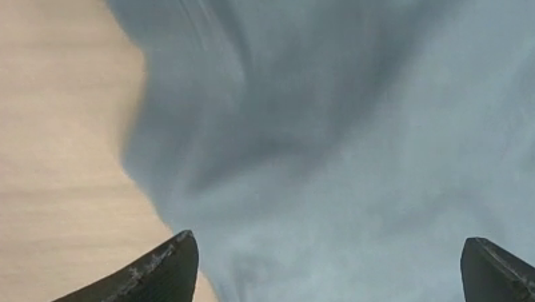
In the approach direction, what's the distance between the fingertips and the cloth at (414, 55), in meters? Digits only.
0.112
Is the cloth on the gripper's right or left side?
right
